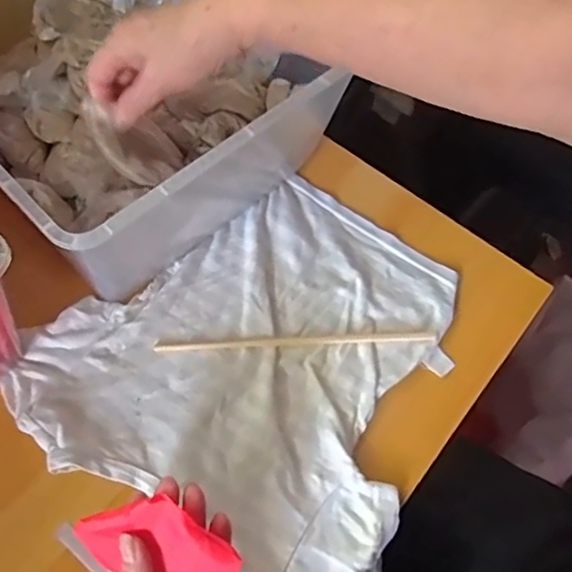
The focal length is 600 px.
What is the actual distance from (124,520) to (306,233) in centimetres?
29.1

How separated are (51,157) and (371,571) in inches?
16.12

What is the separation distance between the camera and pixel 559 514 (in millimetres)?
475

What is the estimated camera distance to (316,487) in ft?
1.442

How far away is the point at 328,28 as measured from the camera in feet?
1.205

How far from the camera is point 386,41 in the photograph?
36.3cm

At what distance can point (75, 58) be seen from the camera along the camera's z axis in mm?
496

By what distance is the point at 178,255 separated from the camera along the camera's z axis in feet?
1.656

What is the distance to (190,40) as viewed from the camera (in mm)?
383

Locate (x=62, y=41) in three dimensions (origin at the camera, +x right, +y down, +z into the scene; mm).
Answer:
(-196, -215, 507)

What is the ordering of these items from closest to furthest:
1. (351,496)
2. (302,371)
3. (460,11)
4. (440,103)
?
1. (460,11)
2. (440,103)
3. (351,496)
4. (302,371)

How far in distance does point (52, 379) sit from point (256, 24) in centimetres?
29.4

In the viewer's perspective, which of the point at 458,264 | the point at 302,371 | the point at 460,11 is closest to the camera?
the point at 460,11

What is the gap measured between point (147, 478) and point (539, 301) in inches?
14.25

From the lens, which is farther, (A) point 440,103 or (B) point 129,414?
(B) point 129,414

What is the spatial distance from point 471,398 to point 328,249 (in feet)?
0.555

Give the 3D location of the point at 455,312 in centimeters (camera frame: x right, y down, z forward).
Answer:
(14.3, 2.3, 52.5)

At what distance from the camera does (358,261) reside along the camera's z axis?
21.32 inches

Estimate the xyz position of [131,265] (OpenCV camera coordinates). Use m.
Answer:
(-0.125, -0.017, 0.472)

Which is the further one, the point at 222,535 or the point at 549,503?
the point at 549,503

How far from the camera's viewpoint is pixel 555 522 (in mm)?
468

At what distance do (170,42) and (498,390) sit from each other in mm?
745
